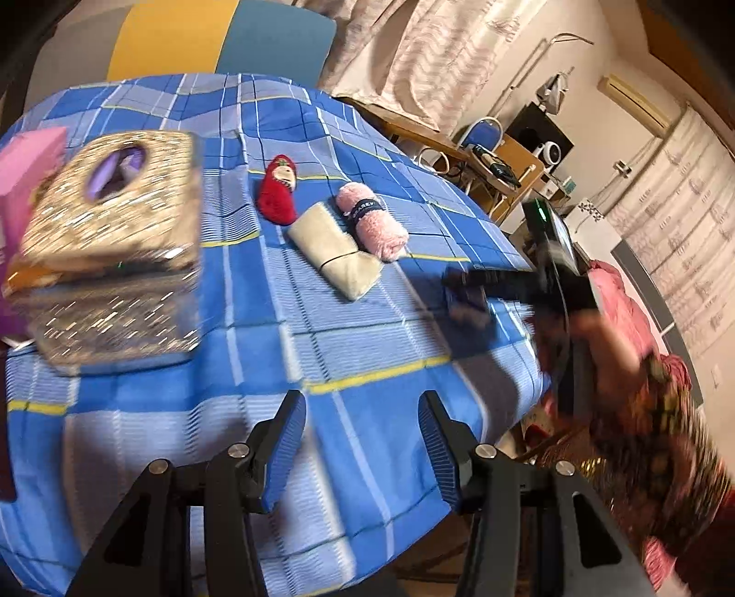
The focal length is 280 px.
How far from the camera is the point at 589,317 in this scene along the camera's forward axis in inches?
7.12

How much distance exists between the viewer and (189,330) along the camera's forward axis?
0.143 m

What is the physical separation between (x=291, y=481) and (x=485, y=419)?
0.629 ft

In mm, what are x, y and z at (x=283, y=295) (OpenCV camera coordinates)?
(-67, -22, 238)

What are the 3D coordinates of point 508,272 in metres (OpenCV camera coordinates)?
(0.134, -0.044, 0.229)

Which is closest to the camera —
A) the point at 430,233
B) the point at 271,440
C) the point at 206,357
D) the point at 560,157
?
the point at 271,440

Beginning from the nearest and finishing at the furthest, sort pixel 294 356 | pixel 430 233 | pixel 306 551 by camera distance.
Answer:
pixel 306 551 → pixel 294 356 → pixel 430 233

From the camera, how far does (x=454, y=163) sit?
1122 mm

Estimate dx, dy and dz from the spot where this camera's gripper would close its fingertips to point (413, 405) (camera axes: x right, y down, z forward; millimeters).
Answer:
(44, 35, 94)

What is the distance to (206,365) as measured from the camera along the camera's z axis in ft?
0.540

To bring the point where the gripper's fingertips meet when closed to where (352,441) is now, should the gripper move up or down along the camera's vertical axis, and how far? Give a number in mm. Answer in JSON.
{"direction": "down", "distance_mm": 50}

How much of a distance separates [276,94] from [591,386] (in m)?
0.739

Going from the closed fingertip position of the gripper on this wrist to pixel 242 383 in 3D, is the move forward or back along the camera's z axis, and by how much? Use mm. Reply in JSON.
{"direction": "forward", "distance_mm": 38}

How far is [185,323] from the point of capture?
0.443 feet

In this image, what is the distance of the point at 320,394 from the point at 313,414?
0.018 meters

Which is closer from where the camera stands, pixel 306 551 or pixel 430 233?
pixel 306 551

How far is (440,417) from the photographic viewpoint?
0.095 meters

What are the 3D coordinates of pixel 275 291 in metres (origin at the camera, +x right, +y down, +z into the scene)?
(-0.068, -0.023, 0.216)

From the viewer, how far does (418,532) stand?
179 millimetres

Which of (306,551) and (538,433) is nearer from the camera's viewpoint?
(306,551)

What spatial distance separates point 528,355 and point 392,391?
249 mm

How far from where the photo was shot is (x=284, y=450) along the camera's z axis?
8.7cm

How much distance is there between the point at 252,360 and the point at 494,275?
21.7 cm

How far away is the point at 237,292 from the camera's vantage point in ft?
0.686

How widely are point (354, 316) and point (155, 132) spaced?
24.3cm

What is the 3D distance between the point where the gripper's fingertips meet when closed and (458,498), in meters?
0.073

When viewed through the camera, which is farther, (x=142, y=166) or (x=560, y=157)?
(x=560, y=157)
